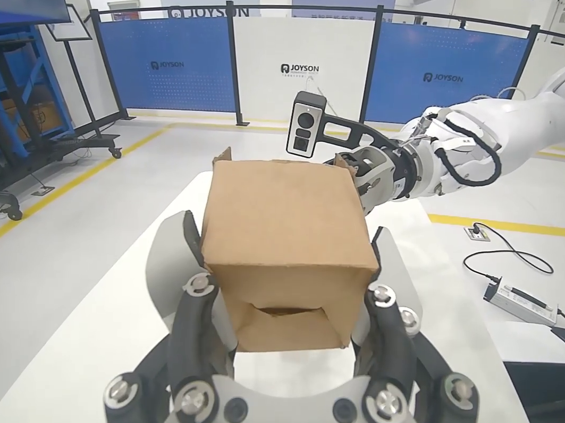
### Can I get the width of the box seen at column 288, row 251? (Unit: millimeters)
64 mm

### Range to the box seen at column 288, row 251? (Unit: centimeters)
9.4 cm

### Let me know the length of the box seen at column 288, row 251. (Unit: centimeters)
9.5 cm

